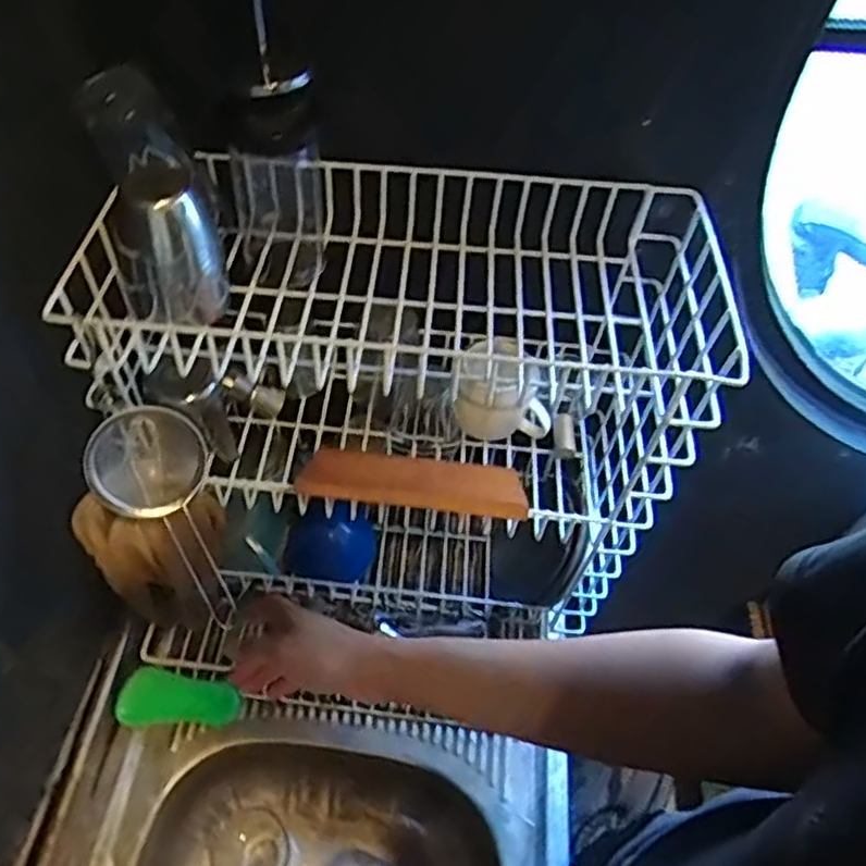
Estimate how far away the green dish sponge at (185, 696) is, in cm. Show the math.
Edges: (117, 696), (242, 696)
Actual size ≈ 13.2 cm
Apparent size = 242 - 117 = 125 px
Focal length ≈ 710 px
Depth = focal length × actual size / apparent size = 710 × 13.2 / 125 = 75.0 cm
